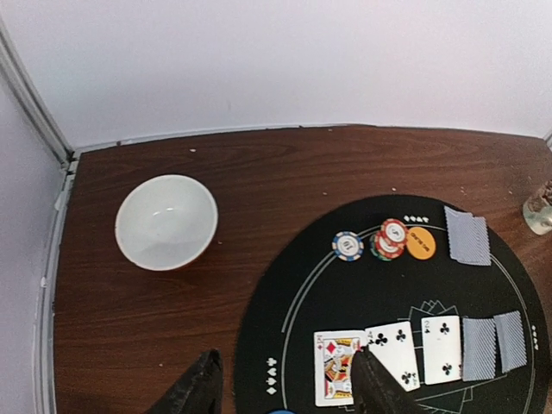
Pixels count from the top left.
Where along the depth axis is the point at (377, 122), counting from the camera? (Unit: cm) 49.0 cm.
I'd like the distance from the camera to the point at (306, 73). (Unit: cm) 38.7 cm.
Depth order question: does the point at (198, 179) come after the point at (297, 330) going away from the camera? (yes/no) Yes.
